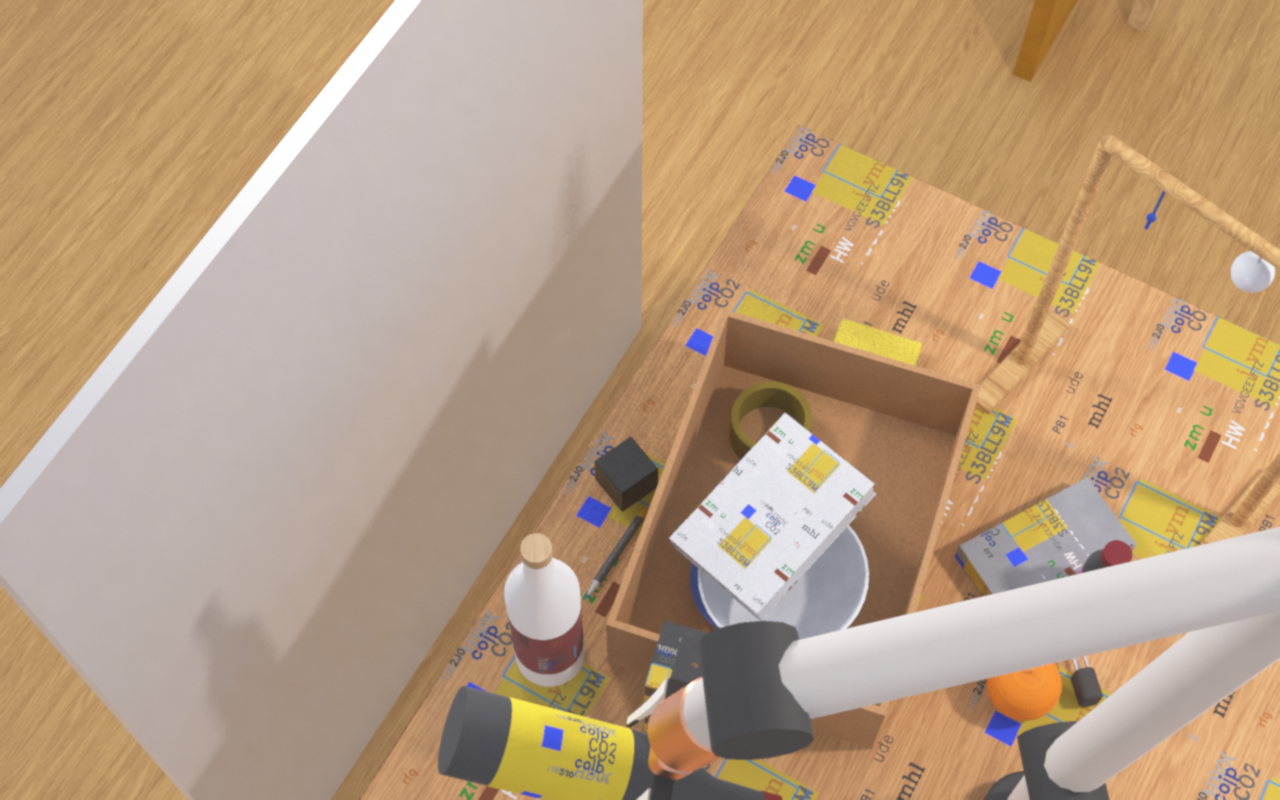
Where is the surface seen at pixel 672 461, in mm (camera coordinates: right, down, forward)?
(35, 67, 1923)

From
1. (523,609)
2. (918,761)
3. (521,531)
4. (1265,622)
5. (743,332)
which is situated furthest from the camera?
(521,531)

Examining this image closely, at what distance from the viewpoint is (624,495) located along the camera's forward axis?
6.526 feet

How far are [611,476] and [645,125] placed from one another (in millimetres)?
1337

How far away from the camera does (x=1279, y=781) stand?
1.884 metres

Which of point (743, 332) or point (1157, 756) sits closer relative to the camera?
point (1157, 756)

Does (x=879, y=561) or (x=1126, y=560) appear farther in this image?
(x=879, y=561)

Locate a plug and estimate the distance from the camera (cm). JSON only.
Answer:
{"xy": [1085, 684], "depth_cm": 189.8}

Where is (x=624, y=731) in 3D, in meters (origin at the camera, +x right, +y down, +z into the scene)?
(-0.013, 0.284, 1.520)

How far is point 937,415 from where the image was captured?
6.700 ft

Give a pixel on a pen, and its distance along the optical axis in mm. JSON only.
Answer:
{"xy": [618, 550], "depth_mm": 1994}

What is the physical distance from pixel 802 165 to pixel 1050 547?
593 mm

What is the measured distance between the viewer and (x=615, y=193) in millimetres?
2524

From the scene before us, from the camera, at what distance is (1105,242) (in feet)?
10.106

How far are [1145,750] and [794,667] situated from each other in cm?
44.7

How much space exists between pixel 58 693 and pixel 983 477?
148.7cm

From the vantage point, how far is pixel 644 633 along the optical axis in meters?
1.833

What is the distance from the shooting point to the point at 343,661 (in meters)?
2.388

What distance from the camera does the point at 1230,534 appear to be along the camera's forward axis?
6.567 ft
